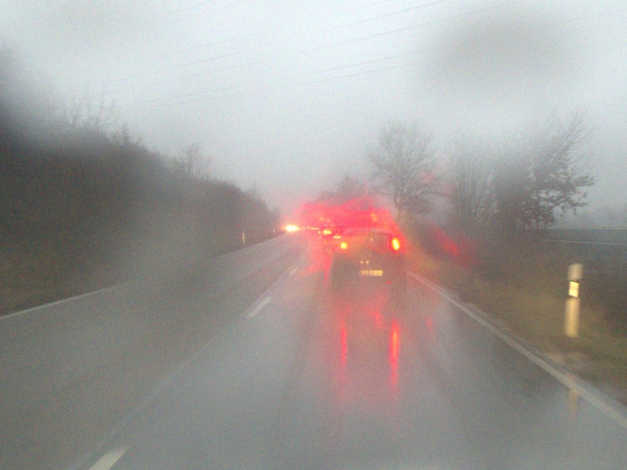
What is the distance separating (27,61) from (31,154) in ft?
9.99

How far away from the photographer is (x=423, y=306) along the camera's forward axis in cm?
1746

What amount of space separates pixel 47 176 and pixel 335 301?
679 inches

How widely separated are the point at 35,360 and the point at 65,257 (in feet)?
62.8

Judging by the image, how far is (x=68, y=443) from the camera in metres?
6.10

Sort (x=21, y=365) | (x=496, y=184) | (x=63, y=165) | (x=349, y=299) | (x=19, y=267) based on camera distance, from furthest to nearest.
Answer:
(x=496, y=184), (x=63, y=165), (x=19, y=267), (x=349, y=299), (x=21, y=365)

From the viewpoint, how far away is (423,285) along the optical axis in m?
18.0

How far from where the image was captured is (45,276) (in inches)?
991

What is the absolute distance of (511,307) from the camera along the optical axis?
14794mm

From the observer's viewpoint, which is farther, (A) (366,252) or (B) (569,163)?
(B) (569,163)

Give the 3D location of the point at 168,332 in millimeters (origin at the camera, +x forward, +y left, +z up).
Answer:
(11995, 2026, -1308)

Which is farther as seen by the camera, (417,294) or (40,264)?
(40,264)

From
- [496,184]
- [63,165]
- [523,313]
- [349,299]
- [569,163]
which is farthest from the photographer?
[496,184]

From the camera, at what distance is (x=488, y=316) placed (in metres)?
14.4

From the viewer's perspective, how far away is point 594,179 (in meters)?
33.0

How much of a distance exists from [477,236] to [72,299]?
28569mm

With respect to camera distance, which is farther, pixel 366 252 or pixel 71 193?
pixel 71 193

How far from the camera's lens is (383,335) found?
58.0 ft

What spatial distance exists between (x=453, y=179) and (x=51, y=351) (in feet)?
128

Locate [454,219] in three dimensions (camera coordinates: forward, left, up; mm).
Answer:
(48404, -8170, 860)

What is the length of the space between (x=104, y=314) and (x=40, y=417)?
7911 millimetres

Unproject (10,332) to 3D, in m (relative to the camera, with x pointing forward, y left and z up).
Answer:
(12.97, 4.55, -1.39)

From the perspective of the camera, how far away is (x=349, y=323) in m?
17.7
